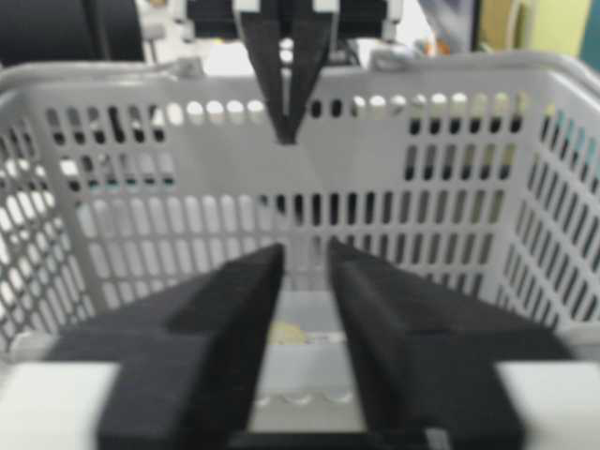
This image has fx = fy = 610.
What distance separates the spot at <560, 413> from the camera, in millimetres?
71 millimetres
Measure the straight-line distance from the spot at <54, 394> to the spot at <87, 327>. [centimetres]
1.4 centimetres
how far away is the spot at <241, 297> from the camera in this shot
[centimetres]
10.6 centimetres
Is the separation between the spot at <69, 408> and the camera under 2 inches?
no
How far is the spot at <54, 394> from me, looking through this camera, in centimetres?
7.6 centimetres
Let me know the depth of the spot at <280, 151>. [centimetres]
44.4 centimetres
